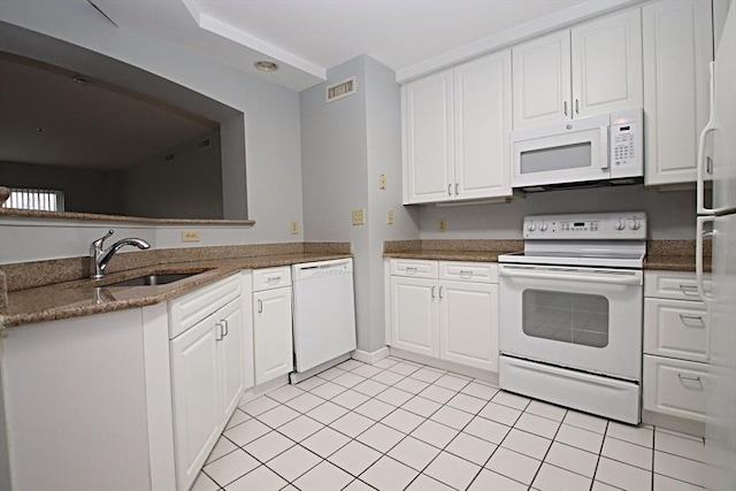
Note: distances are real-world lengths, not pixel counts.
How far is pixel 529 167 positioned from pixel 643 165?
24.1 inches

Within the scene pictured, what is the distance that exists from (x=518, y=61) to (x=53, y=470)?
124 inches

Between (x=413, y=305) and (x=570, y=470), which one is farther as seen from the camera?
(x=413, y=305)

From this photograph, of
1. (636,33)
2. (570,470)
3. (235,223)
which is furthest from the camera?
(235,223)

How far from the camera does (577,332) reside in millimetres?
2051

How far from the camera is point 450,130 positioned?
2805 millimetres

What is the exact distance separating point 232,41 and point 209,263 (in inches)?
60.2

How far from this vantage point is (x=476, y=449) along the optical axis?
170cm

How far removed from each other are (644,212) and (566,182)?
1.74 ft

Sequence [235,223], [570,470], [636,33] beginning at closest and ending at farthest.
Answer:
[570,470] → [636,33] → [235,223]

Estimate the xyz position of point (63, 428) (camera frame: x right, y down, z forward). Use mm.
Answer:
(-893, 537, 1012)

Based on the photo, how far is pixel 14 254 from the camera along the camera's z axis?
4.54ft

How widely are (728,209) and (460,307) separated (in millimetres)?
1716

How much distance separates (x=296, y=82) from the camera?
303cm

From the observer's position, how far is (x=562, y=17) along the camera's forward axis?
221 centimetres

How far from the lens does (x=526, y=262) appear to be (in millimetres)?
2176

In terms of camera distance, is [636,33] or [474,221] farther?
[474,221]

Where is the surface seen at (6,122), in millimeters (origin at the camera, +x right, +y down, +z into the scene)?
(-4582, -1559, 4367)

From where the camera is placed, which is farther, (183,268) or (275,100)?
(275,100)

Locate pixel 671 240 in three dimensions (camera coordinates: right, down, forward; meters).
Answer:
(1.90, -0.03, 2.16)

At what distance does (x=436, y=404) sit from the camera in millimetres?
2154

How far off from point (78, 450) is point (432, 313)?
2.13 metres

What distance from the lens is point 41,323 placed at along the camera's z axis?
97 centimetres
